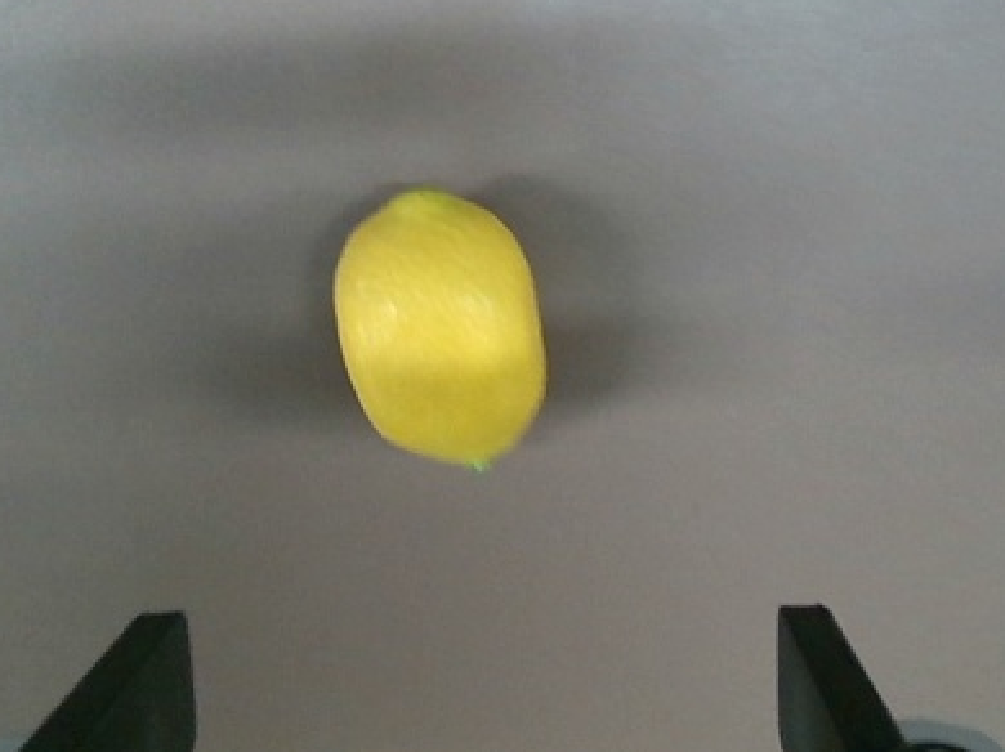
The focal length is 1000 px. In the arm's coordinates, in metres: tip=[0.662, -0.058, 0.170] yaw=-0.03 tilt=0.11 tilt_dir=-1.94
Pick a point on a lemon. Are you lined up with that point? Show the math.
Lemon: pixel (441, 325)
Going straight down, the gripper lands at: (526, 368)
Error right in the image ≈ -0.022 m
Error up in the image ≈ 0.014 m
Image right, in the arm's axes = (cos(yaw), sin(yaw)) = (cos(-0.03), sin(-0.03)) = (1.000, -0.030)
Image up, in the arm's axes = (-sin(yaw), cos(yaw)) = (0.030, 1.000)
Move = error right × image right + error up × image up = -0.022 × (1.000, -0.030) + 0.014 × (0.030, 1.000) = (-0.022, 0.015) m
Target = tip + move = (0.662, -0.058) + (-0.022, 0.015) = (0.640, -0.043) m
Length of the move = √((-0.022)² + 0.015²) = 0.027 m
Lined up (within 0.02 m)? 0.027 ≥ 0.02, so no
